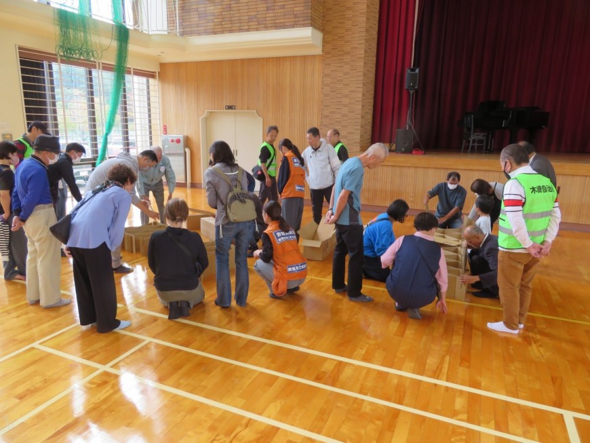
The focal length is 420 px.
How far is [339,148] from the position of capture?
666 cm

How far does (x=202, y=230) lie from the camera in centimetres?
643

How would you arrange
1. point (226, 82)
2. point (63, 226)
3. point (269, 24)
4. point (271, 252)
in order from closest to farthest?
point (63, 226) < point (271, 252) < point (269, 24) < point (226, 82)

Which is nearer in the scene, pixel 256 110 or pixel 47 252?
pixel 47 252

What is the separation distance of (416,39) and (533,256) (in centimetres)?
764

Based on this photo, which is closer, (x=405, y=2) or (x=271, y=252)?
(x=271, y=252)

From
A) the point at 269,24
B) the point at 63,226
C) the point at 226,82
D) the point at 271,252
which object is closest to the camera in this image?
the point at 63,226

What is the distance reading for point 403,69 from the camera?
30.1 feet

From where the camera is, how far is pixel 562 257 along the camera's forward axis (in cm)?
593

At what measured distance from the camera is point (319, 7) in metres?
8.70

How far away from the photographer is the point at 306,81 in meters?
9.38

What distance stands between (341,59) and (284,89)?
1.51 meters

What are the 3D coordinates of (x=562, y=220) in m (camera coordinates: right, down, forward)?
(4.82, -0.02, 7.61)

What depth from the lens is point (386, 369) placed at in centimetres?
308

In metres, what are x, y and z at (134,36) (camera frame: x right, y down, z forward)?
(-3.39, -3.90, 8.92)

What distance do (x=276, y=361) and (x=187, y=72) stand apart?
9.29m

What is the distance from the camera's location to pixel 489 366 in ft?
10.3

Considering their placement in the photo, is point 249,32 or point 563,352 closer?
point 563,352

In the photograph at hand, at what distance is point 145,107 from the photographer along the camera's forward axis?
11.1 metres

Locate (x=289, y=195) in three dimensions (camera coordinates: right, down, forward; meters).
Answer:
(-0.07, -0.33, 5.45)

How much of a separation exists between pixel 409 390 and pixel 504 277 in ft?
4.31

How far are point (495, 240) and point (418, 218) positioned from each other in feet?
3.87

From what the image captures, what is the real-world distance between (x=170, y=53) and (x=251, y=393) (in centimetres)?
922
